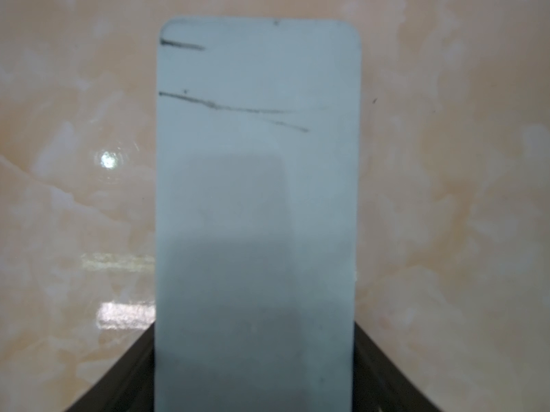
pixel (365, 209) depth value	10 centimeters.
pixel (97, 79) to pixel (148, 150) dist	4 centimeters.
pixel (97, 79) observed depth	9 centimeters.
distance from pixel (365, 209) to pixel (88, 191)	12 centimeters.
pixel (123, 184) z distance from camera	9 centimeters.
